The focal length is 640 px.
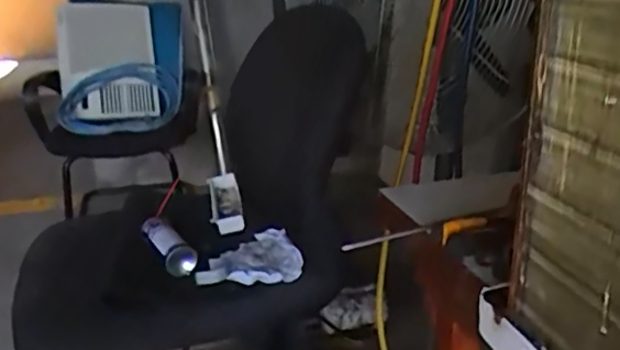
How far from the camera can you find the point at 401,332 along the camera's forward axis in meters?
1.819

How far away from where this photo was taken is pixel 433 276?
0.717m

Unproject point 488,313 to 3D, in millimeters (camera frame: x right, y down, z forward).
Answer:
(133, 102, 475)

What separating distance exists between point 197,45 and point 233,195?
3.999ft

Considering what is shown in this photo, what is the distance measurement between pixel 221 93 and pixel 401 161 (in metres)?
1.281

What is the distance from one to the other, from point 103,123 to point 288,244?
1.482 metres

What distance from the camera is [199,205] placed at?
1.251 m

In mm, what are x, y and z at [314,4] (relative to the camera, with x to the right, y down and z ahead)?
(9, -309, 1163)

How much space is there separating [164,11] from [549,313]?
7.284 feet

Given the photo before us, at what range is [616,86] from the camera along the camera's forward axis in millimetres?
328

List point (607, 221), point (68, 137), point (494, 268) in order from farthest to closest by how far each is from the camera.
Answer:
1. point (68, 137)
2. point (494, 268)
3. point (607, 221)

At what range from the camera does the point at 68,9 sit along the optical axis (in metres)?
2.515

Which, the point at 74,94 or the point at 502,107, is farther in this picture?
the point at 74,94

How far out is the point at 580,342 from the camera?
388 millimetres

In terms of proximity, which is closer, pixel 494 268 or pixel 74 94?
pixel 494 268

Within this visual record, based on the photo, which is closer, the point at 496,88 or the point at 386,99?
the point at 496,88

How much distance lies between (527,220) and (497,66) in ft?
2.034

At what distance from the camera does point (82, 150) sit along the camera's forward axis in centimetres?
222.2

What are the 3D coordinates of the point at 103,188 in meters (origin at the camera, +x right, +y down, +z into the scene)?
(-0.879, 0.059, 2.727)

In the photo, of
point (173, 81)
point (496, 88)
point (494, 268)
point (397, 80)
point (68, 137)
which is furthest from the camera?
point (173, 81)

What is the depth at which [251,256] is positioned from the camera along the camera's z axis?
3.523ft

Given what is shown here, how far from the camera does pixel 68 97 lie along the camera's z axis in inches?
90.92

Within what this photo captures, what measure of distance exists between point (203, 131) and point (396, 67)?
1324 mm
